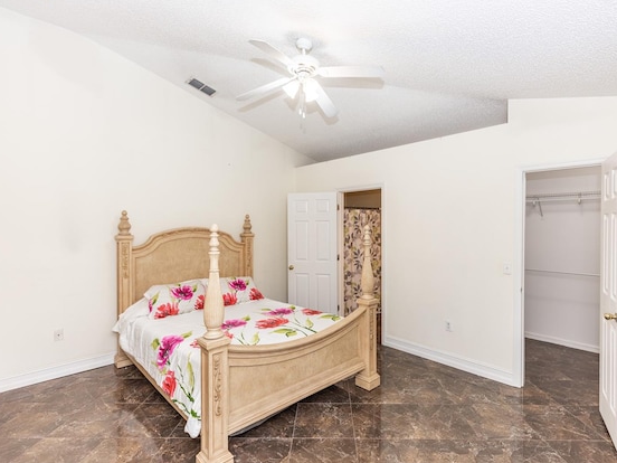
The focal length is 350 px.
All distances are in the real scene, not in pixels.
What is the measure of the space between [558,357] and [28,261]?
5.51 metres

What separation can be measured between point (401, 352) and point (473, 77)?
9.72 ft

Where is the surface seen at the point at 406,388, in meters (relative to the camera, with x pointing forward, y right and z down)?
(3.16, 0.90, 1.43)

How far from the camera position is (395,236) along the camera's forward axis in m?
4.21

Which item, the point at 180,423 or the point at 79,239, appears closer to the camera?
the point at 180,423

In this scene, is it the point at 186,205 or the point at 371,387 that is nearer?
the point at 371,387

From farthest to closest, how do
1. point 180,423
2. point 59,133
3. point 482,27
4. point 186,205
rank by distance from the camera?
point 186,205 > point 59,133 > point 180,423 > point 482,27

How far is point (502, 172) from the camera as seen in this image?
10.6 feet

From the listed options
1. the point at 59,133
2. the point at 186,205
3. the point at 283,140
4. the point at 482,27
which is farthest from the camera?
the point at 283,140

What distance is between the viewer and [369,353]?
3.20 meters

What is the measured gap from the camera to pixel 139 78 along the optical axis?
399 centimetres

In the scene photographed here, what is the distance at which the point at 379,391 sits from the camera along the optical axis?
10.2 ft

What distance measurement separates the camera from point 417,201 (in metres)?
3.96

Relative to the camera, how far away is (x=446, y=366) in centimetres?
366

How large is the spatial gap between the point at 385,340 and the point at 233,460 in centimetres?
254

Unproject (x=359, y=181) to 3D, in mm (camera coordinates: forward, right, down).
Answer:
(4552, 673, -650)

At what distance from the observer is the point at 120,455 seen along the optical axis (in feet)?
7.66

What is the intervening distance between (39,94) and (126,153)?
87cm

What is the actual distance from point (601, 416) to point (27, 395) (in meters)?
4.71

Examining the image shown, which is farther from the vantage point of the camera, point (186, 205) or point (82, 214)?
point (186, 205)

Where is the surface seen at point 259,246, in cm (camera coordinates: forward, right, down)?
(513, -69, 22)

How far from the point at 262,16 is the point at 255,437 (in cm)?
290

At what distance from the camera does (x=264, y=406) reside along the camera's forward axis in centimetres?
246
